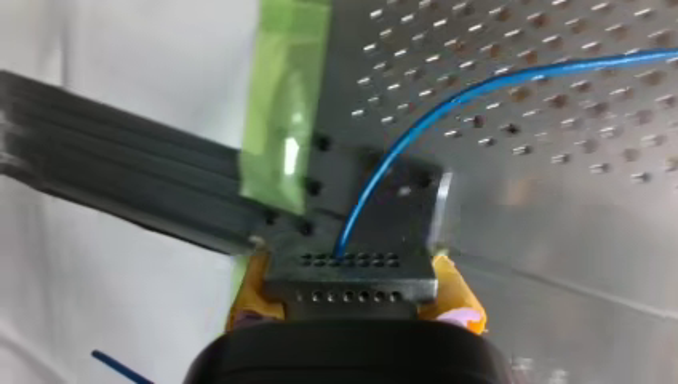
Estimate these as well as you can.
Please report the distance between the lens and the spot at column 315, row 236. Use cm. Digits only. 33.0
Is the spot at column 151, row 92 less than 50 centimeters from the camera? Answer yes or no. Yes
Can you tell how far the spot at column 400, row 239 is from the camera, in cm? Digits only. 30.3
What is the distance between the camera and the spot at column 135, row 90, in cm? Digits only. 37.6
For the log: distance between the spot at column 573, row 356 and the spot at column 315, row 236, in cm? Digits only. 17.3
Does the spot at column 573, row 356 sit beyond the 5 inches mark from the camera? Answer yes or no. Yes
